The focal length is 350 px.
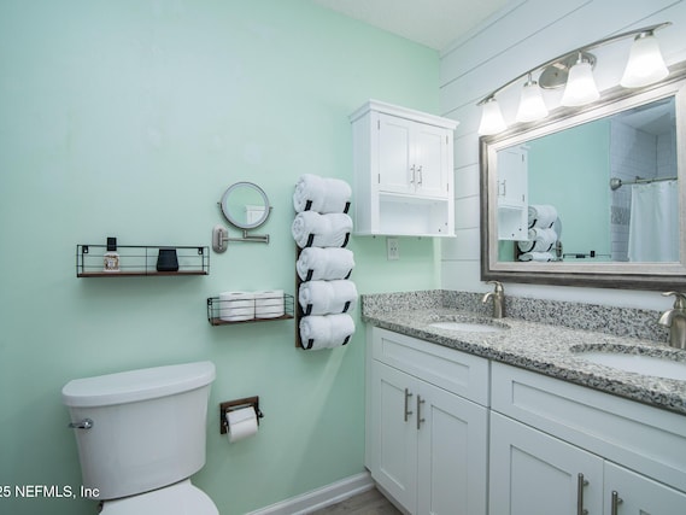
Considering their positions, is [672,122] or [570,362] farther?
[672,122]

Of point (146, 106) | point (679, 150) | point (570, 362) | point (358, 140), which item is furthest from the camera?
point (358, 140)

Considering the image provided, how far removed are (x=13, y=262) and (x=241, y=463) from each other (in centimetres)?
117

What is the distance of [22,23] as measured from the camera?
1.23 m

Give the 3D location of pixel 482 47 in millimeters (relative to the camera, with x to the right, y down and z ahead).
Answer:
(764, -1144, 1891)

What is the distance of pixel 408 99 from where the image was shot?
80.3 inches

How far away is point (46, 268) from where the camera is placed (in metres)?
1.26

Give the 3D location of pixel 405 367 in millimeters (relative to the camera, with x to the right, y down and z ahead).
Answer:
(284, 496, 1575)

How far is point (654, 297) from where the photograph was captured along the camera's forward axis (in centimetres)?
125

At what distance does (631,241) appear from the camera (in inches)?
51.5

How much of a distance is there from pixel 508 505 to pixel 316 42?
2.09 m

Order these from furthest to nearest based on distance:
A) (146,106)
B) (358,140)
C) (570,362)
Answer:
1. (358,140)
2. (146,106)
3. (570,362)

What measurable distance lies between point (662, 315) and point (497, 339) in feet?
1.74

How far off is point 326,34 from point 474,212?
3.99ft

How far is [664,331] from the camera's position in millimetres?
1206

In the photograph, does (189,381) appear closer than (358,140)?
Yes

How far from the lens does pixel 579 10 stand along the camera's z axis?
1.46 m

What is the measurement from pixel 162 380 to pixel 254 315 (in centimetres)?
40

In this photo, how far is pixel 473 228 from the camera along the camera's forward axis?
1950 mm

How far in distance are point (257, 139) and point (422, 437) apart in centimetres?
149

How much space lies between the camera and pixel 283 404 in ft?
5.47

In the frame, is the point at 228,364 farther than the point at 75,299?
Yes

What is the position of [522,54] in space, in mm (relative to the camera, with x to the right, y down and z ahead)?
(883, -993, 1696)
